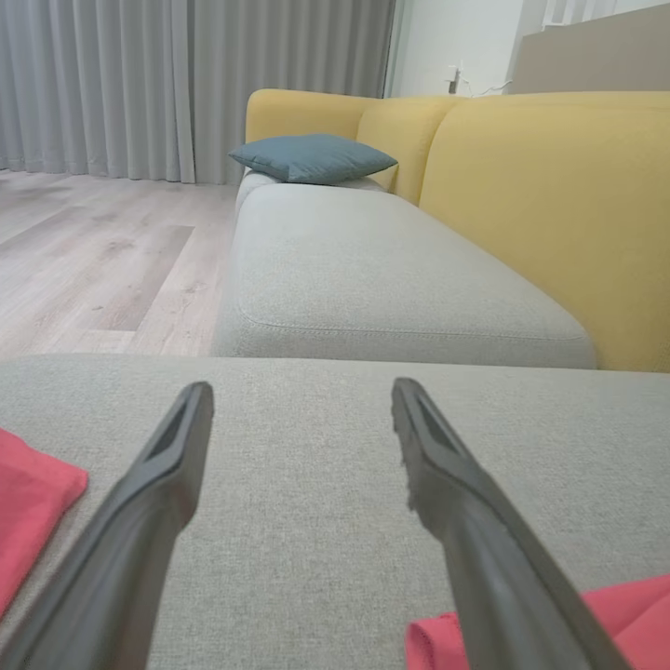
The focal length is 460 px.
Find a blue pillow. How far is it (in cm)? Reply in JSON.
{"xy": [301, 159], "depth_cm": 158.5}
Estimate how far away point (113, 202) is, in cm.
270.9
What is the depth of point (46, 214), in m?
2.328
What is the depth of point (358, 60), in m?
3.267
